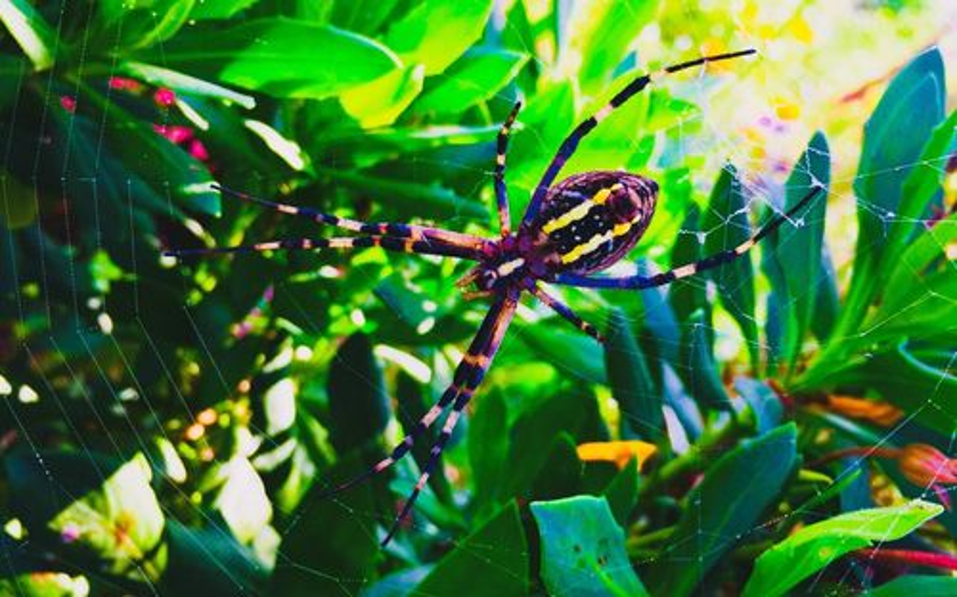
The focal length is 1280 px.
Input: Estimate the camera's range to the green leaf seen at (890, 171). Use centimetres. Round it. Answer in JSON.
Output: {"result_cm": 16}
